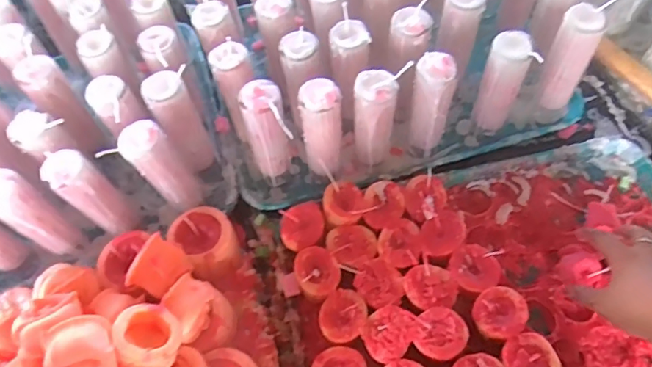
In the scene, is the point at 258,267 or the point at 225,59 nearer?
the point at 225,59

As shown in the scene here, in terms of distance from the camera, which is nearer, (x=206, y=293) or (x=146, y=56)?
(x=206, y=293)

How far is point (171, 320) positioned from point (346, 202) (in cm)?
22.6

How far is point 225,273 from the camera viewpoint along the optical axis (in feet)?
1.865

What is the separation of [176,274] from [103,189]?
0.383ft

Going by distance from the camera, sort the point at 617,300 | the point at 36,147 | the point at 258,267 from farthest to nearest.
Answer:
the point at 258,267
the point at 36,147
the point at 617,300

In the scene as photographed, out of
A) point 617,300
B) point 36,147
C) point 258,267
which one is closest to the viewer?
point 617,300

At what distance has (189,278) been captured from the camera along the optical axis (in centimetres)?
49.7

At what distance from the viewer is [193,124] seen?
0.579 m

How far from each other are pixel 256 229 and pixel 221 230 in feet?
0.252

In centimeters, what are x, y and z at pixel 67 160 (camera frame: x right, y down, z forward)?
(-23.9, -2.1, 48.0)

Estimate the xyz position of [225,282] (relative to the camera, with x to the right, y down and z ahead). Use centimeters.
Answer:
(-10.9, 10.8, 56.5)

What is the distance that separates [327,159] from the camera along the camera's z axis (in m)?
0.572

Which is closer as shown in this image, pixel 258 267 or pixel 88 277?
pixel 88 277

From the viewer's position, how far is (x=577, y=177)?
629 millimetres

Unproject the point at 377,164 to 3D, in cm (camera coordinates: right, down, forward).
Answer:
(6.1, -2.3, 62.4)

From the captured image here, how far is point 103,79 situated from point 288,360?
347 millimetres

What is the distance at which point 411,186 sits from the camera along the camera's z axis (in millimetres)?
582

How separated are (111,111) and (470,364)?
0.426 metres

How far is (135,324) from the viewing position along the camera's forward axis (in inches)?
17.87

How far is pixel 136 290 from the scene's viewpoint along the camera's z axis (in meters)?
0.507

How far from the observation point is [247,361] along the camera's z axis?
19.40 inches

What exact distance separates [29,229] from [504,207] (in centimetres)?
51.8
